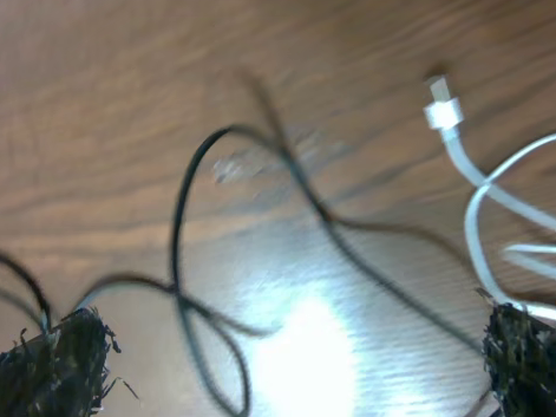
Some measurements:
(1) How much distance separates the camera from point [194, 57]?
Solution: 23.2 cm
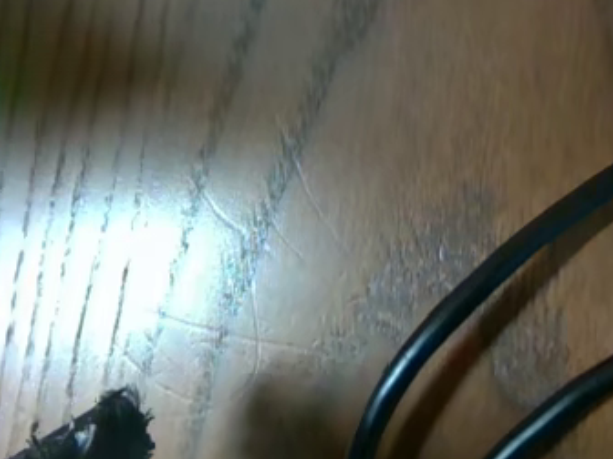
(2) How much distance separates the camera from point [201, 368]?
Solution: 12.2 cm
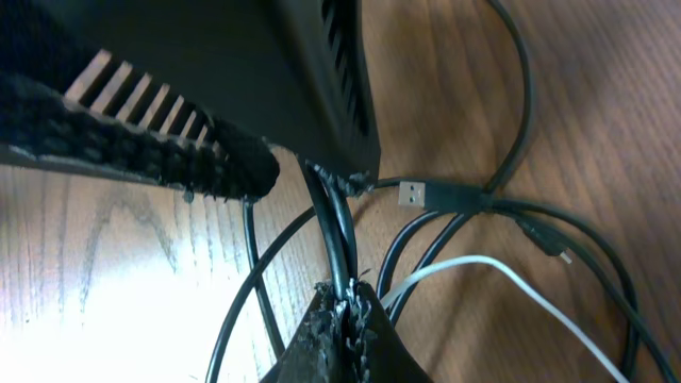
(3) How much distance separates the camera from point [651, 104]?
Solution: 19.2 cm
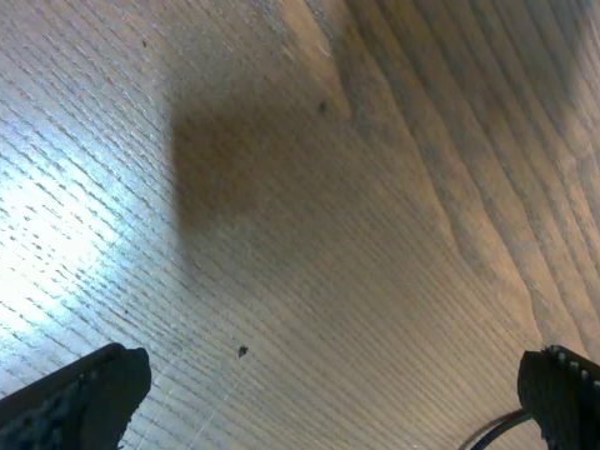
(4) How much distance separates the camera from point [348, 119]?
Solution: 15.4 cm
